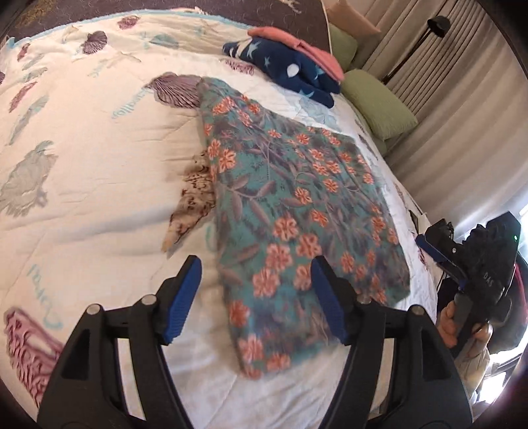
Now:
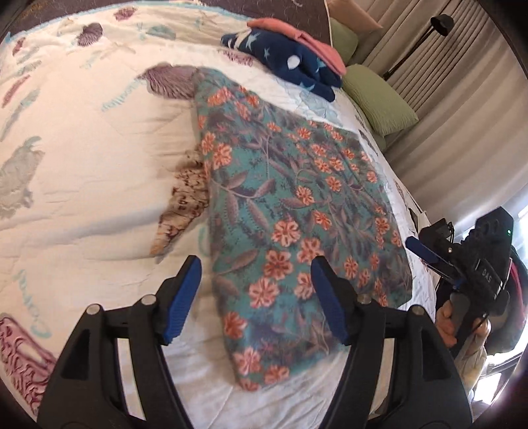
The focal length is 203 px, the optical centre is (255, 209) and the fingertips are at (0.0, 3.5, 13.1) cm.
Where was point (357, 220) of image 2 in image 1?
[353, 219]
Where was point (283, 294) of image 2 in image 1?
[284, 285]
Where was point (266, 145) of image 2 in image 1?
[267, 150]
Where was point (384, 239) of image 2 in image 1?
[380, 237]
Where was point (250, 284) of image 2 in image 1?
[253, 275]
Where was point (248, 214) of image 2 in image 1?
[251, 212]
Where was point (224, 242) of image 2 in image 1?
[230, 236]
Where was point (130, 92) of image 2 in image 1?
[138, 101]
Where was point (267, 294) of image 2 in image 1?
[269, 284]
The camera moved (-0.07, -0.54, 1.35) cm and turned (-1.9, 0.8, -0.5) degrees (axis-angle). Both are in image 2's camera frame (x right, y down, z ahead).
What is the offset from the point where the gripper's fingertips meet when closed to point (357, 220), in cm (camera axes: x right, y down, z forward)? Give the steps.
Same point in image 1: (353, 219)
Lens distortion: small
Corrected for the turn = (353, 219) rotated by (1.9, -0.8, 0.5) degrees = (349, 213)
Disparity in x = 349 - 357 = -8 px, too small to triangulate
Depth: about 17.3 cm
Right of the camera: about 9.5 cm
Down from the camera: about 1.0 cm
From the fingertips = (right, down, depth) - fingertips = (9.5, 1.0, 17.3) - (0.0, 3.5, 13.1) = (9.5, -2.5, 4.2) cm
Would closing now pinch that exact spot? no
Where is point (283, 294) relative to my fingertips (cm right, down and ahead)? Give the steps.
Same point in image 1: (284, 285)
Lens distortion: small
Corrected for the turn = (284, 285) rotated by (1.9, -0.8, 0.5) degrees = (280, 278)
Disparity in y = 278 - 294 = -16 px
Pixels from centre = 278 - 209 = 69 px
Depth = (focal length * move down - pixels from centre * move ahead) / disparity = (203 * (-0.54) - 69 * 1.35) / (-16) = (-109.62 - 93.15) / (-16) = -202.77 / (-16) = 12.7 cm
Right of the camera: about 1.9 cm
Down from the camera: about 5.7 cm
From the fingertips = (right, down, depth) - fingertips = (1.9, 5.7, 12.7) - (0.0, 3.5, 13.1) = (1.9, 2.2, -0.4) cm
Would closing now pinch that exact spot? no
